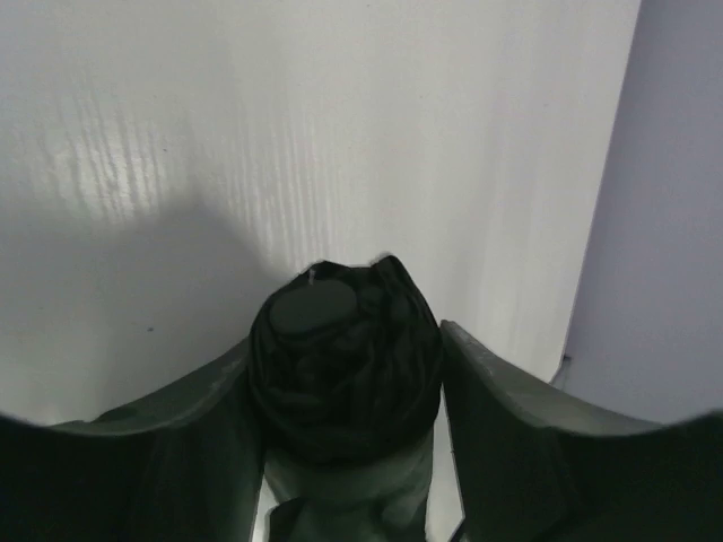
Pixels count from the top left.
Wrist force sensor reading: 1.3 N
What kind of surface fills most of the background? A white surface with faint wood-like grain
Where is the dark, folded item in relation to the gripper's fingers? The dark, folded item is between the two fingers of the gripper.
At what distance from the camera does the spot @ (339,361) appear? 109 millimetres.
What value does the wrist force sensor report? 1.3 N
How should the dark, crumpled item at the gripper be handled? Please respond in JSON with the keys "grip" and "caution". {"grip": "gentle but secure, from both sides", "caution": "avoid snagging or pulling on the loose folds"}
